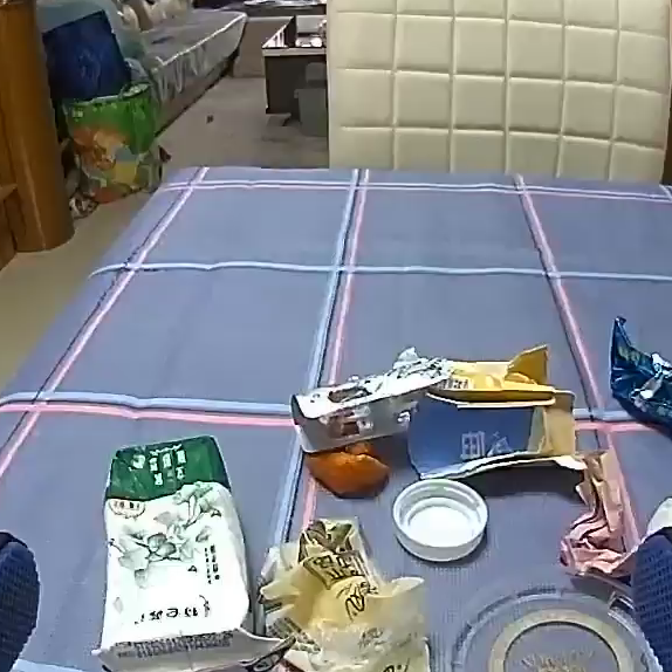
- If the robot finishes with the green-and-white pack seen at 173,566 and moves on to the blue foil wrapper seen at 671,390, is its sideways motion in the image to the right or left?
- Right
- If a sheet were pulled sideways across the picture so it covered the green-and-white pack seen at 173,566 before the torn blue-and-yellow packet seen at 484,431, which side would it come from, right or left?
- Left
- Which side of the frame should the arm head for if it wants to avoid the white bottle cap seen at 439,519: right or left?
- Left
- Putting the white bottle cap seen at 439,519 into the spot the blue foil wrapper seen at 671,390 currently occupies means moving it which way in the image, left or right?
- Right
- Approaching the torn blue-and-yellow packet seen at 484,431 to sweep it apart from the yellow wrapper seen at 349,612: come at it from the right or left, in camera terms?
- Left
